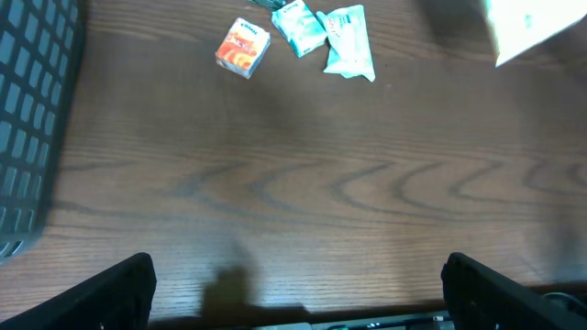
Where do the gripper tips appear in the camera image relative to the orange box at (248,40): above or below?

Below

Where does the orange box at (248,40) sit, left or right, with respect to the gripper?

Left

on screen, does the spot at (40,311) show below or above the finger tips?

Below

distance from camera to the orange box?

Roughly 42.1 cm

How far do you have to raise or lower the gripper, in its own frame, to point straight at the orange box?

Up by 4.6 cm

